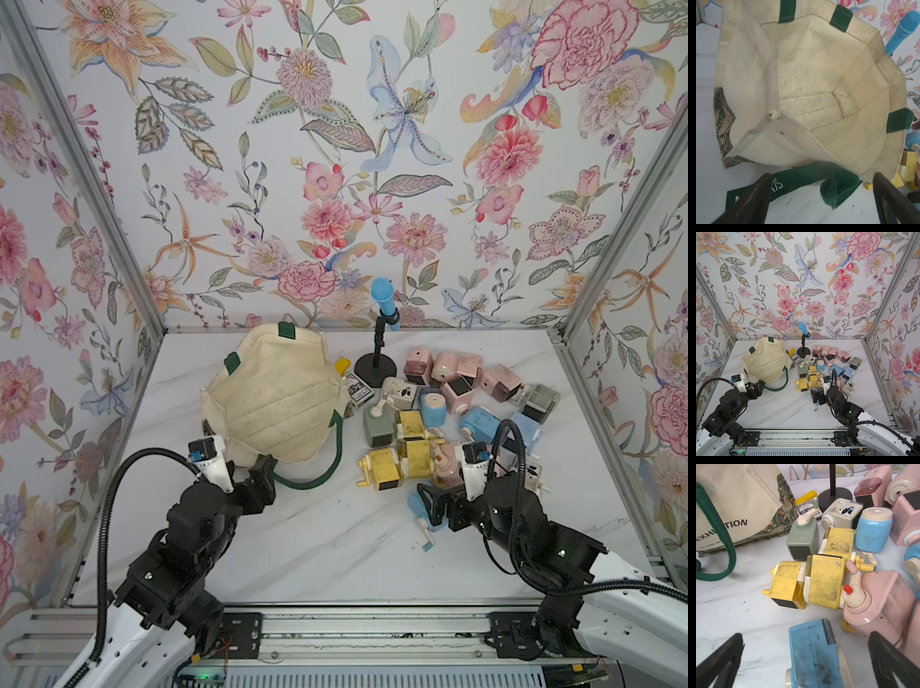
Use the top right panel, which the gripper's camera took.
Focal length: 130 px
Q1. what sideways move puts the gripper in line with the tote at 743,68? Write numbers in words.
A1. left by nine centimetres

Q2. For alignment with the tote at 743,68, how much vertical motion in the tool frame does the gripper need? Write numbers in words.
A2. up by six centimetres

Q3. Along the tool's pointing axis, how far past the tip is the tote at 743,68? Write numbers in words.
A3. eight centimetres

